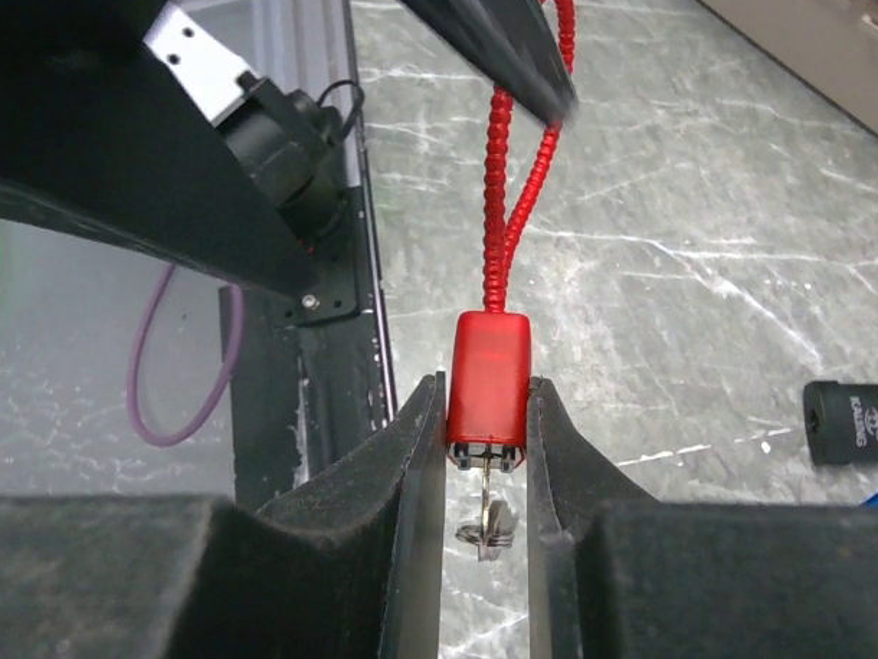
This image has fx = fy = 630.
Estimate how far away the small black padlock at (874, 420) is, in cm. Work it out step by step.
Physical span: about 5.1 cm
Edge pixels: (874, 384), (874, 461)
Apparent span = 461 - 384 = 77 px
Distance = focal length * physical span / apparent span = 630 * 5.1 / 77 = 41.7 cm
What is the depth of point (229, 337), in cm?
49.5
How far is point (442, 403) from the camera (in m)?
0.130
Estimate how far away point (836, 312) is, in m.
0.463
